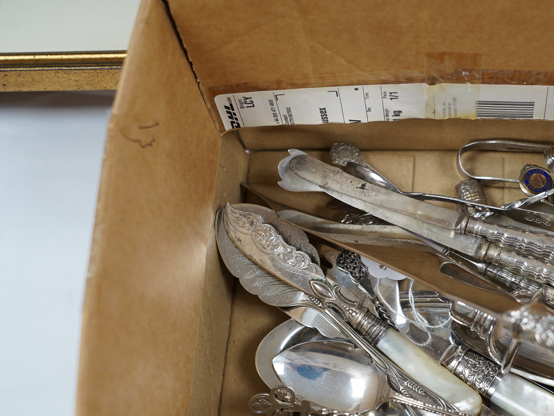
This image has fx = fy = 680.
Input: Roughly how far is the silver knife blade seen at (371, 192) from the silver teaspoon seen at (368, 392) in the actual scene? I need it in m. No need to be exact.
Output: Looks like 0.10 m.
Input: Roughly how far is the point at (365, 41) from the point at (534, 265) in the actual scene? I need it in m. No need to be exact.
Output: Looks like 0.12 m.
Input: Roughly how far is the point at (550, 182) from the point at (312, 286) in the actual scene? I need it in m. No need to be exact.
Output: Looks like 0.13 m.
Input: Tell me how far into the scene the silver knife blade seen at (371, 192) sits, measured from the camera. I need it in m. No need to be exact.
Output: Depth: 0.33 m.
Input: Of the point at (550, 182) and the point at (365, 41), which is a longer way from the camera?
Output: I'd go with the point at (550, 182).
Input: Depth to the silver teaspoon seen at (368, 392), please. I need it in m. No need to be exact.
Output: Somewhere near 0.31 m.
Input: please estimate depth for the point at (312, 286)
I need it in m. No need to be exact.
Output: I'd estimate 0.32 m.
